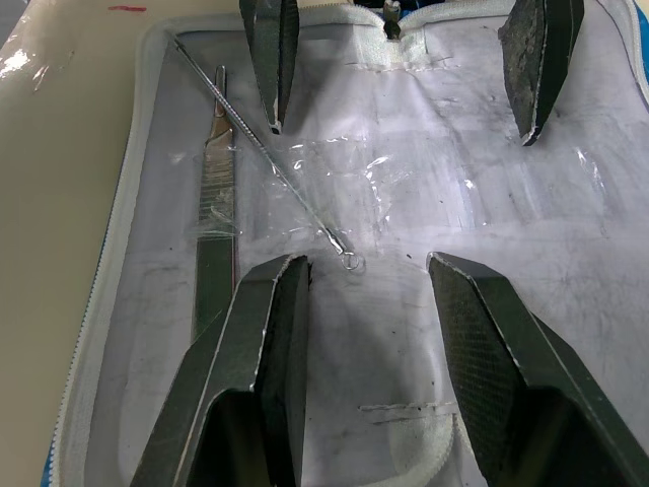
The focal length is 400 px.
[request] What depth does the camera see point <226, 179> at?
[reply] 121 mm
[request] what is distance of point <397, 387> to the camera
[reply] 95 mm
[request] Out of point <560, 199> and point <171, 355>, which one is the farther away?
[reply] point <560, 199>
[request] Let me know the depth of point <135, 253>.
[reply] 110 mm
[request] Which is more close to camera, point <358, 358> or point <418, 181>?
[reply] point <358, 358>
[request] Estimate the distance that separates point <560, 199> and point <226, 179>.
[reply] 101 mm
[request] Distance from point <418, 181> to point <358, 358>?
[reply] 56 mm
